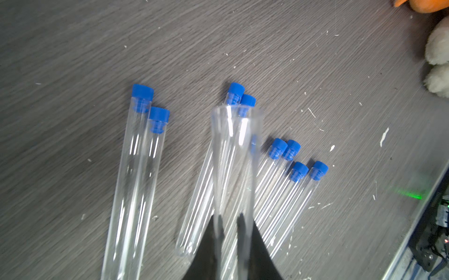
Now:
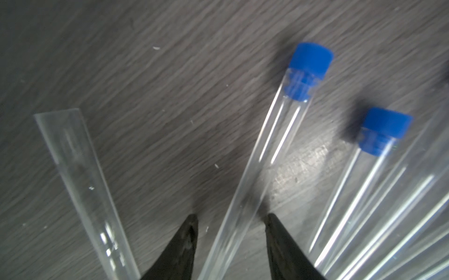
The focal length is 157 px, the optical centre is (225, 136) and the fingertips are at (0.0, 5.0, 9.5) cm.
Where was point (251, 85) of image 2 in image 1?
[111, 105]
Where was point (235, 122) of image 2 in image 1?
[102, 128]
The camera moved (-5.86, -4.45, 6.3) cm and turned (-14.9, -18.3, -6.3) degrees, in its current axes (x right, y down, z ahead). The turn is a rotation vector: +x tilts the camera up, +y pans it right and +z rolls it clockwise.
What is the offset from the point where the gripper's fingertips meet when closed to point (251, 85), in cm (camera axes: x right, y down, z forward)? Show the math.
Same point in image 1: (111, 105)
Lens distortion: small
Corrected for the turn = (111, 105) rotated by (14.9, 18.3, 6.3) degrees = (174, 59)
Disparity in x = 174 - 251 = -77 px
Pixels from centre = 174 - 225 = -51 px
Depth = (focal length · move right - pixels from centre · move ahead) / disparity = (157 · (-5.86) - (-51) · 6.3) / (-77) = (-920.02 - (-321.3)) / (-77) = -598.72 / (-77) = 7.8 cm
Right of the camera = (x - centre x) · depth / focal length = (251 - 225) · 7.8 / 157 = 1.3 cm
Down from the camera = (y - centre y) · depth / focal length = (85 - 136) · 7.8 / 157 = -2.5 cm
Offset = (right, down, depth) - fingertips = (1.3, -2.5, 7.8) - (0.0, 5.0, 9.5) = (1.3, -7.5, -1.7) cm
Would closing now pinch that exact spot? no
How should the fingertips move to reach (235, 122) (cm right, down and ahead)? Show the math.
Same point in image 1: (102, 128)
Lens distortion: small
Corrected for the turn = (102, 128) rotated by (14.9, 18.3, 6.3) degrees = (168, 81)
Disparity in x = 168 - 235 = -67 px
Pixels from centre = 168 - 225 = -57 px
Depth = (focal length · move right - pixels from centre · move ahead) / disparity = (157 · (-5.86) - (-57) · 6.3) / (-67) = (-920.02 - (-359.1)) / (-67) = -560.92 / (-67) = 8.4 cm
Right of the camera = (x - centre x) · depth / focal length = (235 - 225) · 8.4 / 157 = 0.5 cm
Down from the camera = (y - centre y) · depth / focal length = (122 - 136) · 8.4 / 157 = -0.7 cm
Offset = (right, down, depth) - fingertips = (0.5, -0.7, 8.4) - (0.0, 5.0, 9.5) = (0.5, -5.7, -1.1) cm
Would closing now pinch that exact spot? no
